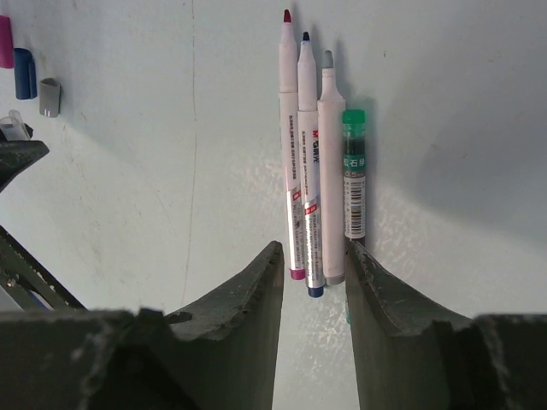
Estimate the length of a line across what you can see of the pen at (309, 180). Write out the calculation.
Real size ≈ 13.1 cm
Edge pixels: (304, 32), (314, 296)
Size in pixels = √((314 - 304)² + (296 - 32)²) = 264 px
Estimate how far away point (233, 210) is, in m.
0.225
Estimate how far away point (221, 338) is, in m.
0.063
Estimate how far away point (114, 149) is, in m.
0.270
